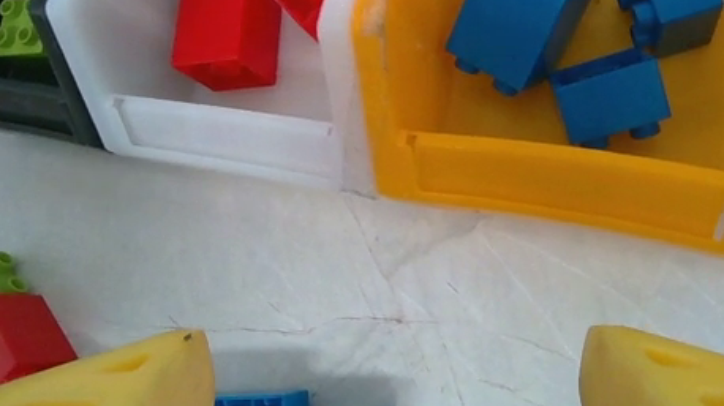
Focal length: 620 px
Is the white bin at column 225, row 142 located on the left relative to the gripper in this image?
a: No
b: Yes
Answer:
b
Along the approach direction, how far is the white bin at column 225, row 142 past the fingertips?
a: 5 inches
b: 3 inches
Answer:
a
